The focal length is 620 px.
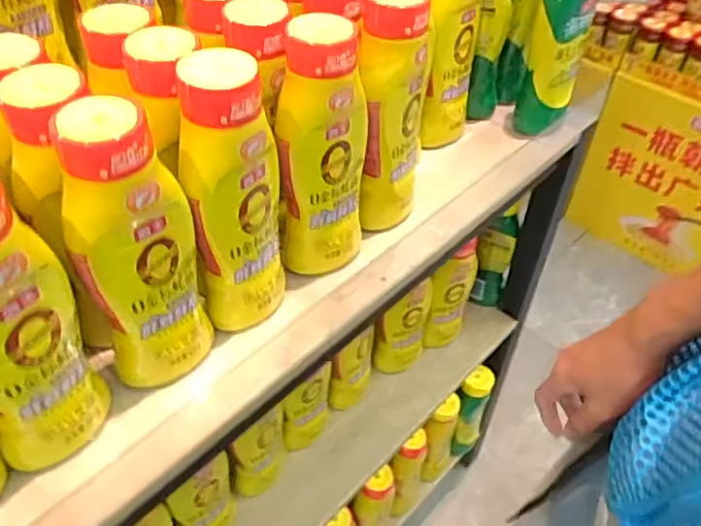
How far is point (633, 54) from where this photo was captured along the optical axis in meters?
1.542

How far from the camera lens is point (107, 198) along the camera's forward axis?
0.359 metres

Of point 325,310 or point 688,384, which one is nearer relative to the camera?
point 688,384

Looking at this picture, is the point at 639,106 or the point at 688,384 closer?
the point at 688,384

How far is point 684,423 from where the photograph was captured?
372 millimetres

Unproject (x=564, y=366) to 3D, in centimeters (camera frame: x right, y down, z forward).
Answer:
(17.5, 8.5, 50.8)

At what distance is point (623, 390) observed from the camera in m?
0.457

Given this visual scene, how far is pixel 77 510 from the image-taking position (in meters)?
0.408

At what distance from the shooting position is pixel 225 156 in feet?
1.325

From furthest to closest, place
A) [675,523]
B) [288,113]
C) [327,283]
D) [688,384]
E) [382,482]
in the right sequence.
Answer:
[382,482] → [327,283] → [288,113] → [688,384] → [675,523]

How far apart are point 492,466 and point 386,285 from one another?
3.013 ft

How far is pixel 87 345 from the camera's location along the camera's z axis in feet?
1.644

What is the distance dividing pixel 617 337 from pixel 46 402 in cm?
40.1

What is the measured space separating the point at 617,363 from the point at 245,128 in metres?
0.316

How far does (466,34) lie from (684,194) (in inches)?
48.43

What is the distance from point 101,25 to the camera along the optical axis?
43.9 cm

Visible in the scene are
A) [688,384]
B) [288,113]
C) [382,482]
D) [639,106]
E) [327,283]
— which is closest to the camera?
[688,384]

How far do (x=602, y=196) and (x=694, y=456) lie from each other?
1.563m

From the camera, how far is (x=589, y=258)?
1.821m

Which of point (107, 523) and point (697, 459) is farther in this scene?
point (107, 523)

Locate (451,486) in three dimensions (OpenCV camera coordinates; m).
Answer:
(0.215, 0.474, 1.314)

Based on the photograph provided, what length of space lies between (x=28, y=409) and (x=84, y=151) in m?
0.171

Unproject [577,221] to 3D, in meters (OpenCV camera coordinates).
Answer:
(0.693, -0.126, 1.897)
